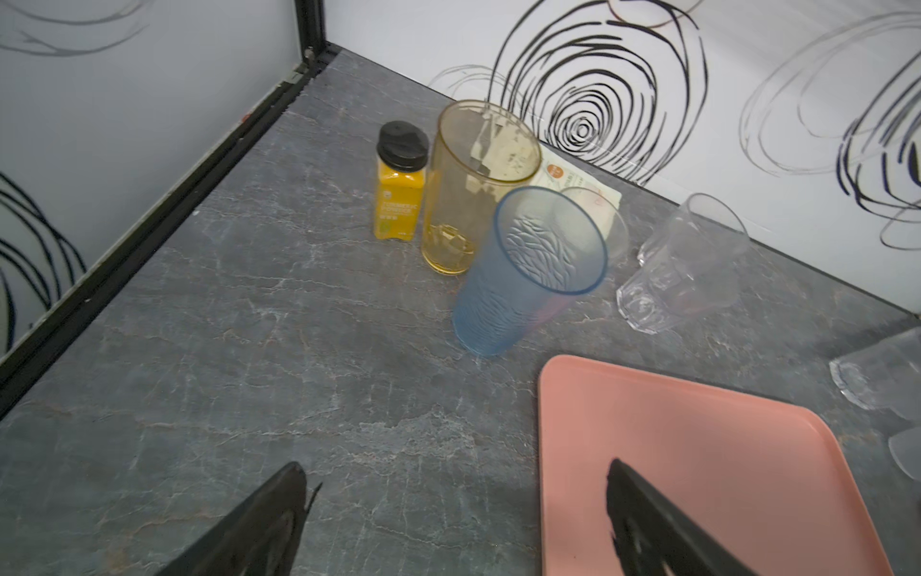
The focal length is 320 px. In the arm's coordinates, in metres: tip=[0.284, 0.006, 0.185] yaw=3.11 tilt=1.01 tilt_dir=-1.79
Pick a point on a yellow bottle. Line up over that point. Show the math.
Yellow bottle: at (401, 140)
Where the gripper would land: (386, 486)
Error right in the picture ~ -0.024 m (measured in the arm's xy plane; from this camera angle, the point appears right of the landing spot)
Error up in the picture ~ 0.230 m
Picture right, in the arm's axes = (cos(yaw), sin(yaw)) = (cos(3.11), sin(3.11)) = (-1.000, 0.032)
Picture up, in the arm's axes = (-sin(yaw), cos(yaw)) = (-0.032, -1.000)
Move = error right * picture right + error up * picture up = -0.024 * (-1.000, 0.032) + 0.230 * (-0.032, -1.000) = (0.017, -0.231) m
Target = tip + move = (0.284, 0.006) + (0.017, -0.231) = (0.301, -0.225) m
Distance to move = sqrt(0.017**2 + (-0.231)**2) = 0.232 m
Already lined up (within 0.02 m)? 0.232 >= 0.02, so no
